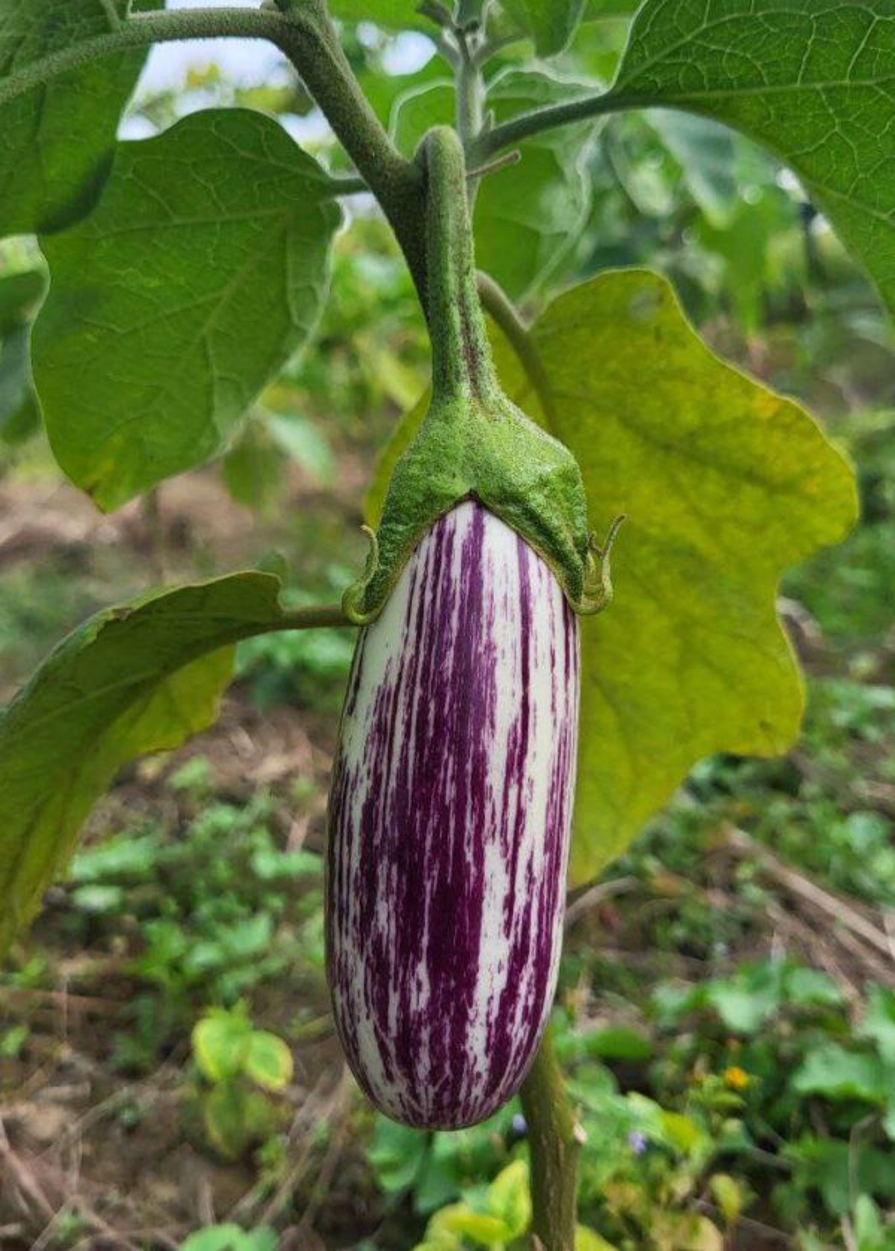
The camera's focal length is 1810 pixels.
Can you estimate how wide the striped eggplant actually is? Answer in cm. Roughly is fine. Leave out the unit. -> 5
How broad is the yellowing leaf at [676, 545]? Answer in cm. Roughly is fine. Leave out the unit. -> 14
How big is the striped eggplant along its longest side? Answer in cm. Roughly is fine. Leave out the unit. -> 14
